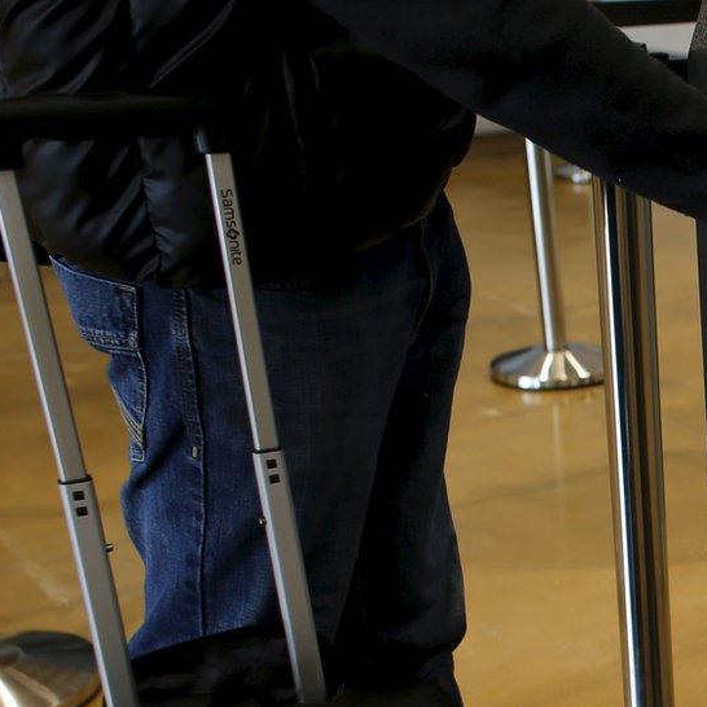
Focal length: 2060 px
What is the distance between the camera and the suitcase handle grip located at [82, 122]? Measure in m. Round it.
1.5 m.
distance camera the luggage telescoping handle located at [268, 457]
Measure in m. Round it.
1.6 m.
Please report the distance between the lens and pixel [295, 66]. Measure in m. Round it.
1.5 m.
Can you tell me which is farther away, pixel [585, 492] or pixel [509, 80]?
Pixel [585, 492].
